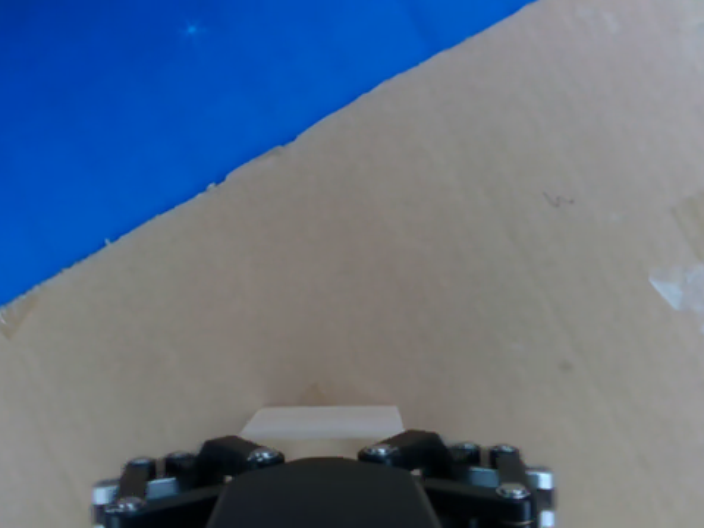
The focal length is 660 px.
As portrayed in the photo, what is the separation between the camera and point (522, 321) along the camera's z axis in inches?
11.52

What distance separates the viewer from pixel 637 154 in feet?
0.96

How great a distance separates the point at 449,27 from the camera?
0.979ft

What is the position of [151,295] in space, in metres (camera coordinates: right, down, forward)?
(-0.090, 0.014, 0.294)

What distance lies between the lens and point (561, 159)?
29.4 cm

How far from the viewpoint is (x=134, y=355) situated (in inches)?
11.56

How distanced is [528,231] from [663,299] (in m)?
0.07

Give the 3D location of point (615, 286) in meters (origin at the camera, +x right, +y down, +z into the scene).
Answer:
(0.114, 0.010, 0.292)

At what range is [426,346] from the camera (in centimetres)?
29.3

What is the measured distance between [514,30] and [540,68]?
20 mm

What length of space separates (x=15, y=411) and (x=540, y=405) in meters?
0.23

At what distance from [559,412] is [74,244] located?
229mm

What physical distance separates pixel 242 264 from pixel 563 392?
0.15 meters

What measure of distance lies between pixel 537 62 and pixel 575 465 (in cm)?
17.7

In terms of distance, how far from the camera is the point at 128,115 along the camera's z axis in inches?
11.77

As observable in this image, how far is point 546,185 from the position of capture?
0.29 metres

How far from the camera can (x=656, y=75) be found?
29.5 centimetres

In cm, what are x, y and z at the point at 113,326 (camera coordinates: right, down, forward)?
(-10.7, 2.8, 29.4)
